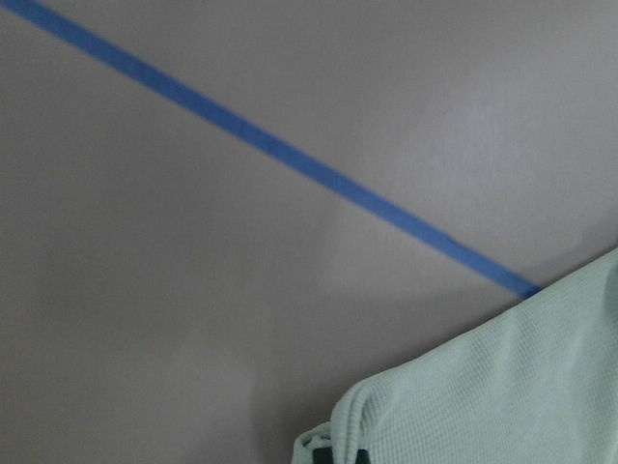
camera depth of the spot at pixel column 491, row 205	24.2 cm
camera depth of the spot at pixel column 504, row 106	25.5 cm
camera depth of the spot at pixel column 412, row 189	23.3 cm
